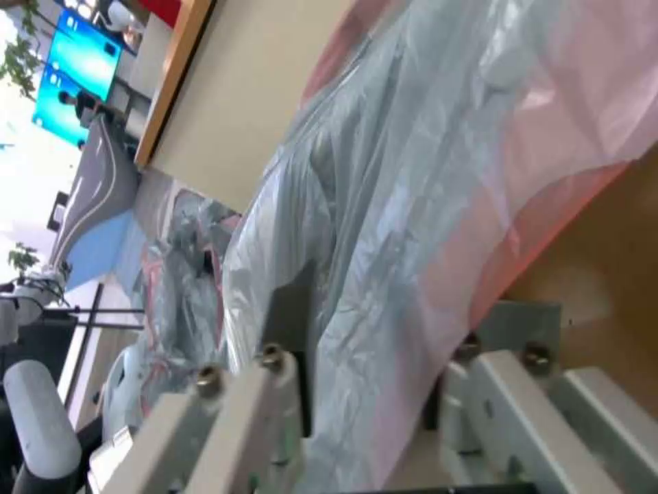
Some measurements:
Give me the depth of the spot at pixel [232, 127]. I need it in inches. Somewhere near 15 in.
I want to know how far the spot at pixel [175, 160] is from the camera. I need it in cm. 41 cm or so.
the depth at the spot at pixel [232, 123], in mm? Close to 384 mm.
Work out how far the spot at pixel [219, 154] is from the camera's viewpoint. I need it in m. It's roughly 0.41 m from the lens.
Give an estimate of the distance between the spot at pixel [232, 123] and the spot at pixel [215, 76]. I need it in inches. It's about 2 in.
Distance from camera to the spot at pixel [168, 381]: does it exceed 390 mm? yes
